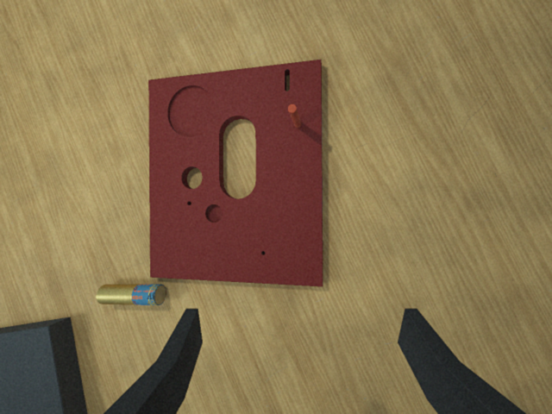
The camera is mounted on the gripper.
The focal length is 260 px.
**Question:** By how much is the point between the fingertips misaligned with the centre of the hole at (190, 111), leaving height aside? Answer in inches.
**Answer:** 7.7

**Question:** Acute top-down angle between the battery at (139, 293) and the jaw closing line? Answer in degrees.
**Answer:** 3

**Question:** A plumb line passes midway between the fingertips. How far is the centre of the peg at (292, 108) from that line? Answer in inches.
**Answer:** 5.1

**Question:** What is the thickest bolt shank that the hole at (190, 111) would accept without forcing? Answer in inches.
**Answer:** 2.1

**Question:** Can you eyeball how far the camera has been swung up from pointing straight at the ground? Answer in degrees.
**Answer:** 12

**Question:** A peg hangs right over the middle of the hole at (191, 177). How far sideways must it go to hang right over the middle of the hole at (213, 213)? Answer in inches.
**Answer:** 1.7

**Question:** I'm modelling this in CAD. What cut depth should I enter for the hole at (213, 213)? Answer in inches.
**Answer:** 0.2

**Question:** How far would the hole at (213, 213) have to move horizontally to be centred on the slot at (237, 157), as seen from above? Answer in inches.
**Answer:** 2.4

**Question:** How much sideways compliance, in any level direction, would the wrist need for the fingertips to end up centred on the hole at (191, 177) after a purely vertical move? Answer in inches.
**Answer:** 5.9

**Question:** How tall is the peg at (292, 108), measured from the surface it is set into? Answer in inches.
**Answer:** 1.5

